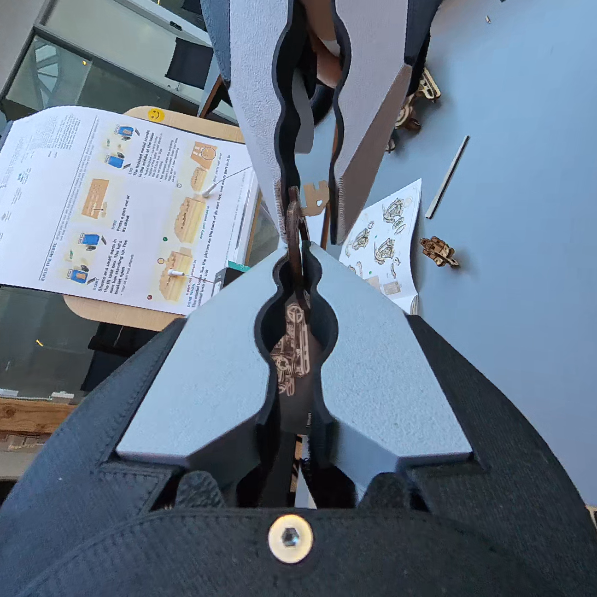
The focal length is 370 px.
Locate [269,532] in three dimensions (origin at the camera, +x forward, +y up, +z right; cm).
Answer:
(5.3, -3.2, -0.4)

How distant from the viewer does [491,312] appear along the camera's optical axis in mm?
327

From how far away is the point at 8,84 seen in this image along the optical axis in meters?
3.668

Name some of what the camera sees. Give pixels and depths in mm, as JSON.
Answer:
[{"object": "small wooden assembly", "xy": [439, 251], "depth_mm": 369}, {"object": "thin stick", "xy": [447, 176], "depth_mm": 402}, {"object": "grey table", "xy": [577, 173], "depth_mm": 288}, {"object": "open booklet", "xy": [384, 245], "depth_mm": 454}]

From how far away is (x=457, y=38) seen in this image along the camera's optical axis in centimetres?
44.4

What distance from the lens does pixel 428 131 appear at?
0.450 meters

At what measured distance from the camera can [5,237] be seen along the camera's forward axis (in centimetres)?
51.2

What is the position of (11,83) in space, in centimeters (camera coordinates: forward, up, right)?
(369.3, 218.9, -290.9)

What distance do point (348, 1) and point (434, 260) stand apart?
0.310 meters

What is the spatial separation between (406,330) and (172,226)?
504 millimetres

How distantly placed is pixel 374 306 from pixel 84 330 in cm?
430.3

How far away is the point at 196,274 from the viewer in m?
0.528

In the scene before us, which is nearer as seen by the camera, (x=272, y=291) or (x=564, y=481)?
(x=564, y=481)

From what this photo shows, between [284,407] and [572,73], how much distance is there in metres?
0.451

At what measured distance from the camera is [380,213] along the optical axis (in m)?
0.492

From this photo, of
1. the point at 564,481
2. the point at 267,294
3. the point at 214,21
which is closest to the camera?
the point at 564,481

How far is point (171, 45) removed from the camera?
15.291 feet

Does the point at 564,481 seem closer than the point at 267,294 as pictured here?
Yes
